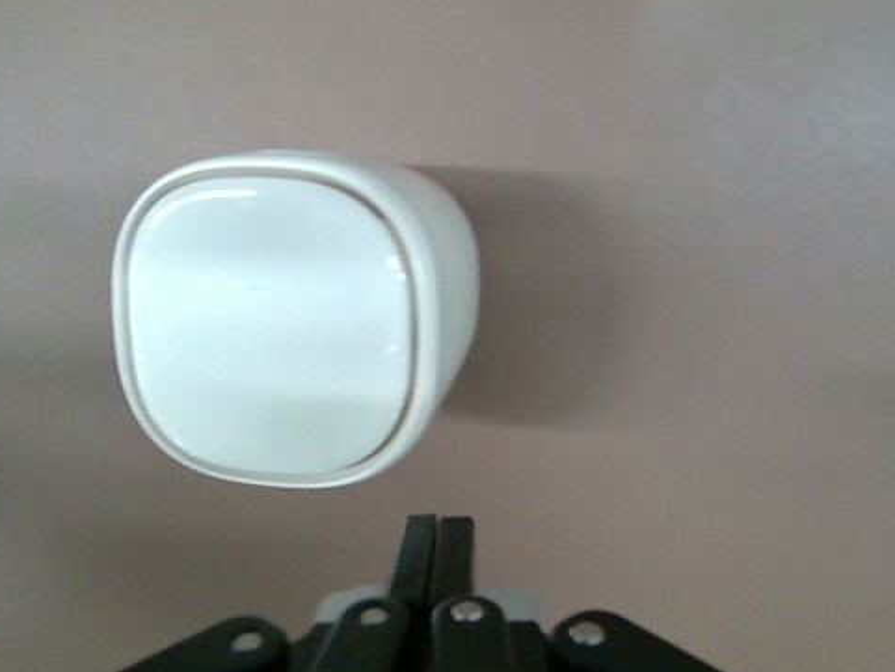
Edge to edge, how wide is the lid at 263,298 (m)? about 0.117 m
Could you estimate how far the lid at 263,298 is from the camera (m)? about 0.267 m
